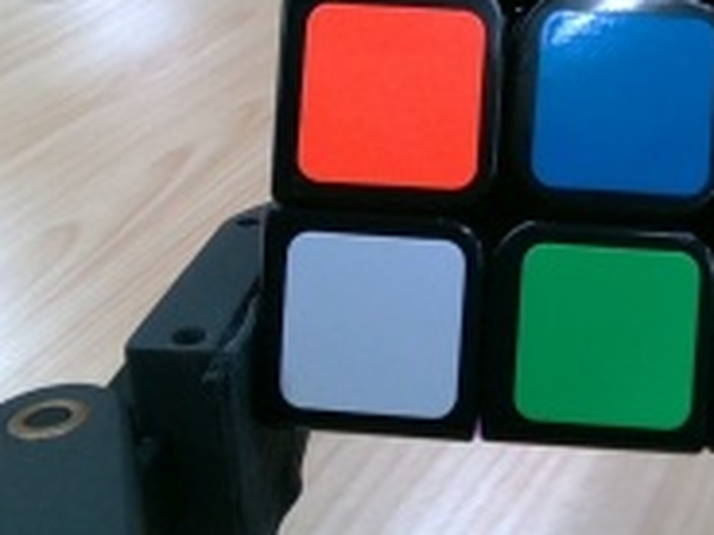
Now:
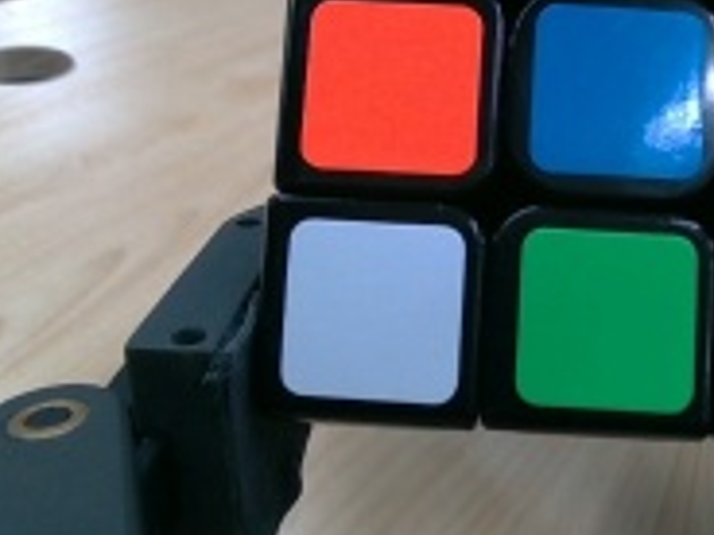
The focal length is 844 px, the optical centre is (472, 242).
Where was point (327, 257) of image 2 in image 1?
moved
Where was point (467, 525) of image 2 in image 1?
hidden
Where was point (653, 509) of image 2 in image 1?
out of view
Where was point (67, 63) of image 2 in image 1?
out of view
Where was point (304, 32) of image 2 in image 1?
on the gripper
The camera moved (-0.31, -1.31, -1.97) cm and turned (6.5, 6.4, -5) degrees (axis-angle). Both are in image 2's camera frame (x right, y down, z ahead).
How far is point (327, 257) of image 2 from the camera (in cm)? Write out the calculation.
Same point in image 1: it moved, so can't triangulate
Estimated depth ≈ 7.9 cm
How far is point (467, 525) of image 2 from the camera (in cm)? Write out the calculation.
Same point in image 1: hidden, so can't triangulate
Estimated depth ≈ 22.5 cm
